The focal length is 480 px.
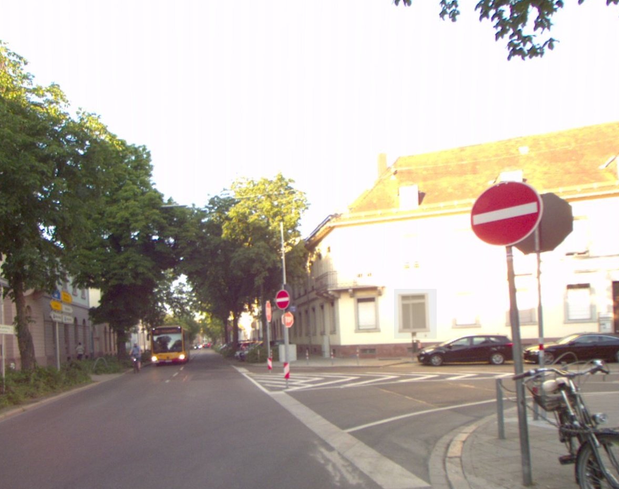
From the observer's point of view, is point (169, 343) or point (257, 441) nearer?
point (257, 441)

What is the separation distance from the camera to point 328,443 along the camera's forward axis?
7.11 metres

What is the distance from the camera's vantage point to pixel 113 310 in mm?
30876

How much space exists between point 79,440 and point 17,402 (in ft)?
19.0

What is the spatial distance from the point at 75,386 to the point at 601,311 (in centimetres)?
2653

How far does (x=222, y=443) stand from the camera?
7058 mm

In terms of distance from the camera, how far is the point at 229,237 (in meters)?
29.7

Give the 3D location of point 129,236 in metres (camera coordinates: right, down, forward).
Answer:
(-11.17, -0.66, 28.67)

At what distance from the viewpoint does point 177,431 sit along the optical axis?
26.5 feet

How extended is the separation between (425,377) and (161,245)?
1875 cm

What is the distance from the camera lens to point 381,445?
701 cm

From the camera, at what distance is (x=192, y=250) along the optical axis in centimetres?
3036

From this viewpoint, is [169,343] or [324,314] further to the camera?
[169,343]

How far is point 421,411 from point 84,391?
512 inches

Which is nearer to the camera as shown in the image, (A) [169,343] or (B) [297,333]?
(A) [169,343]

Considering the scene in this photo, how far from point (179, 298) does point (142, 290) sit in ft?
76.0

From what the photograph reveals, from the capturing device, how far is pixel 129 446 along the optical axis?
682 centimetres

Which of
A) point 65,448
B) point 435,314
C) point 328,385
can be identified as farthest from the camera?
point 435,314

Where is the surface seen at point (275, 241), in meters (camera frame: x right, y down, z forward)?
(-2.29, -0.17, 30.08)

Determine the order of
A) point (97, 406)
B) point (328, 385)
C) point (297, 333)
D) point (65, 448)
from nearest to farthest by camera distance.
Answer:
point (65, 448)
point (97, 406)
point (328, 385)
point (297, 333)

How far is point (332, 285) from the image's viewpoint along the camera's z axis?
107 feet

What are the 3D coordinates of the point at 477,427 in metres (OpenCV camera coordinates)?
(2.88, 3.20, 8.59)

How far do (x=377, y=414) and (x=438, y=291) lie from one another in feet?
67.2
